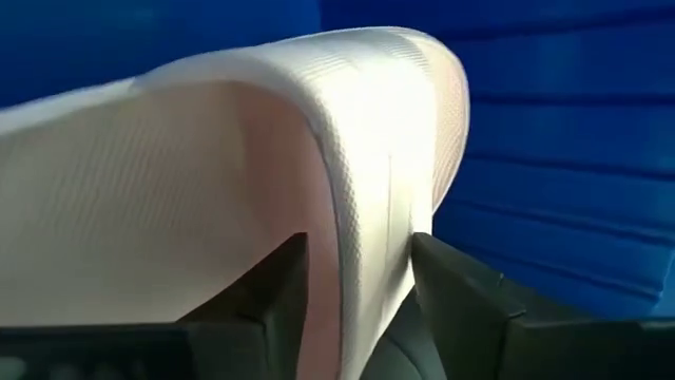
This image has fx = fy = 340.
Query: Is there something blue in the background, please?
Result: Yes, there is.
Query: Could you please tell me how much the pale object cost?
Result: Sorry, the photo can't tell me that.
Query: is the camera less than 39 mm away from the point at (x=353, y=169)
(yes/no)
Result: no
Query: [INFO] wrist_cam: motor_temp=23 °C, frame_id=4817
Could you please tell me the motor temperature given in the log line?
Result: It is 23 °C.
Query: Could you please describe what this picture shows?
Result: A close-up view shows a pale, curved, textured object between two dark gripper fingers, with a ridged blue surface behind it.
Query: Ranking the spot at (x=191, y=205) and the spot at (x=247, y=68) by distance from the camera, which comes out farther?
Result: spot at (x=191, y=205)
